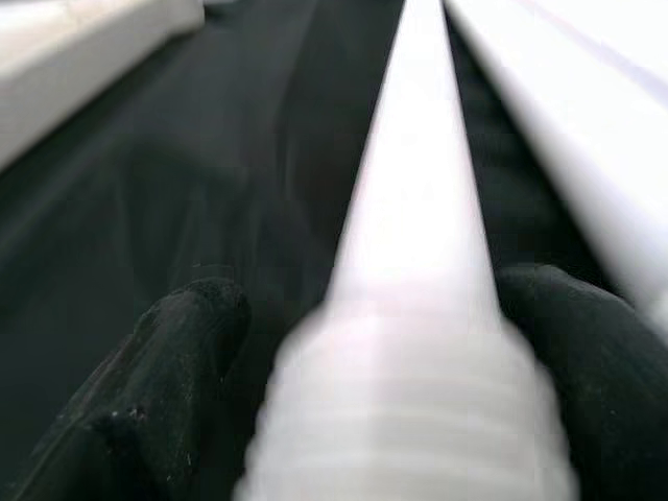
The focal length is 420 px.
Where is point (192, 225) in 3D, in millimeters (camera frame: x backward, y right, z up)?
(-150, -50, 7)

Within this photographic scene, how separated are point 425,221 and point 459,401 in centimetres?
4.8

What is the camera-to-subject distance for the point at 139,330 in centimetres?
6.7

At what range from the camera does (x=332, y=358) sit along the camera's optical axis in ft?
0.23

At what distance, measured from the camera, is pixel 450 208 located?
107 mm

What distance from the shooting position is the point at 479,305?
0.268ft

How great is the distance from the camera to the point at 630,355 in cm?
6.2

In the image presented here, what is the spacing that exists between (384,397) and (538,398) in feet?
0.08

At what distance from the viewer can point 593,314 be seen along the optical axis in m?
0.07

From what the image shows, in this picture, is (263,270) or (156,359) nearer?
(156,359)

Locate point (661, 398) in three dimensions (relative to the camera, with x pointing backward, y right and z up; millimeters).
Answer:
(-54, 43, -20)

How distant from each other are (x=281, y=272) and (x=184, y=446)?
0.07 meters

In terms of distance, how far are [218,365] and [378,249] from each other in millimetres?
41

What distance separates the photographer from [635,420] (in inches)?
2.21

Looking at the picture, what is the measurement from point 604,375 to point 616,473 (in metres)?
0.01

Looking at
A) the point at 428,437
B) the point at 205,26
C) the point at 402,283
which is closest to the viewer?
the point at 428,437

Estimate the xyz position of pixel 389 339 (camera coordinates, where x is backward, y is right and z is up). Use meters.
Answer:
(-0.068, 0.009, -0.015)

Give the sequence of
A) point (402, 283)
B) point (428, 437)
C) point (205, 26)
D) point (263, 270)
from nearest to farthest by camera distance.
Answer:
1. point (428, 437)
2. point (402, 283)
3. point (263, 270)
4. point (205, 26)

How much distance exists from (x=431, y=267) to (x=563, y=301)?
0.084 ft

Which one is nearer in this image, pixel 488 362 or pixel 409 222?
pixel 488 362

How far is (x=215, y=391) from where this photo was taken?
3.06 inches

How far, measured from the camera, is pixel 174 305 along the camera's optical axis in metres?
0.07

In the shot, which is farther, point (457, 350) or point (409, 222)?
point (409, 222)
